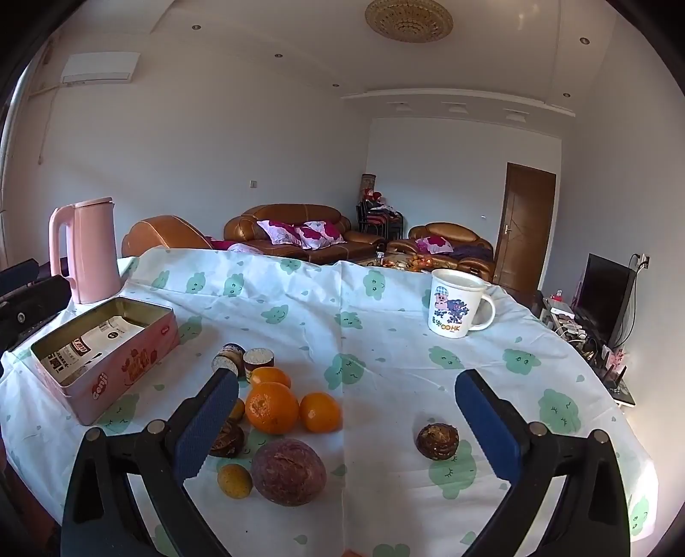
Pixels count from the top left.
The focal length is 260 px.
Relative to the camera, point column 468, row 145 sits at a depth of 357 centimeters.
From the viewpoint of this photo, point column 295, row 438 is 20 centimeters away.
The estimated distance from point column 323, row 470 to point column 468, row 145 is 481 centimeters.
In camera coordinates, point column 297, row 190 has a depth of 345 centimeters.
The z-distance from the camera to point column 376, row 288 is 51 centimeters.
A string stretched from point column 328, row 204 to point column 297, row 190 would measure 71 centimeters.
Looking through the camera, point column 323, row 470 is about 15 centimeters away.
